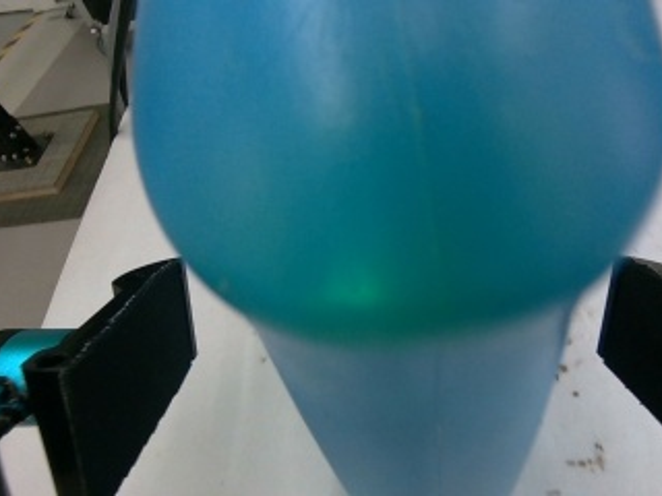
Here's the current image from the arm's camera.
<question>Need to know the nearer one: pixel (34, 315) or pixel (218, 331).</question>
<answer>pixel (218, 331)</answer>
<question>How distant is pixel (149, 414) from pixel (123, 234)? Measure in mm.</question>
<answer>217</answer>
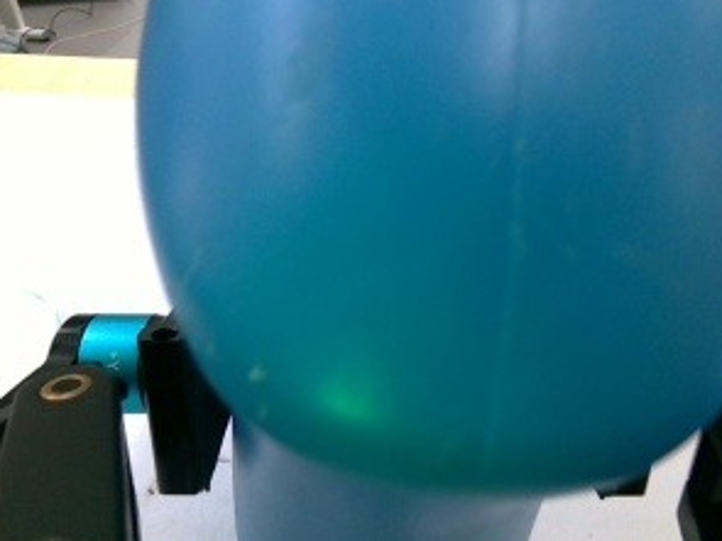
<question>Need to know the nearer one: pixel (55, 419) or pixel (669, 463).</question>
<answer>pixel (55, 419)</answer>
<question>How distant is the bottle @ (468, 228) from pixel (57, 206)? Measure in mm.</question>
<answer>285</answer>
